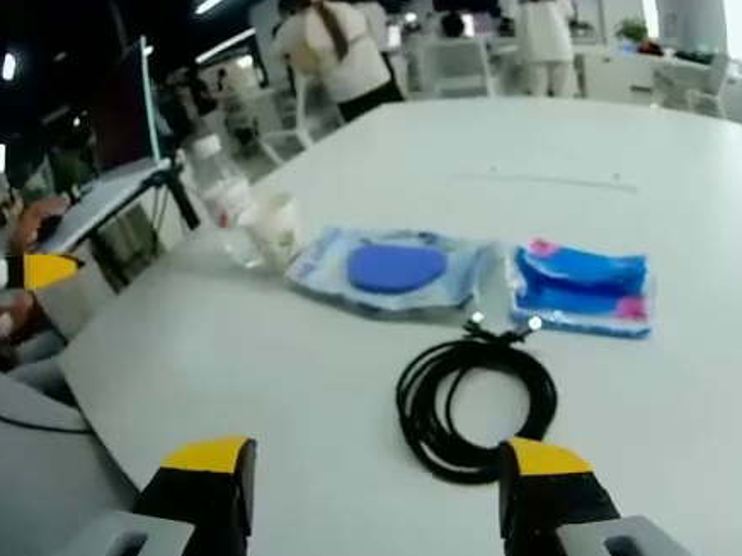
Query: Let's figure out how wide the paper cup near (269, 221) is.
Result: Side to side, the width of the paper cup near (269, 221) is about 5.9 cm.
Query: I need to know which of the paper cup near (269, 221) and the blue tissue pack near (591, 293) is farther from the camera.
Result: When the paper cup near (269, 221) and the blue tissue pack near (591, 293) are compared by camera distance, the farther is the paper cup.
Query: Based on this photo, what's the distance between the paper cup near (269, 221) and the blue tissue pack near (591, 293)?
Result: The paper cup near (269, 221) and the blue tissue pack near (591, 293) sit about 32.5 cm from each other.
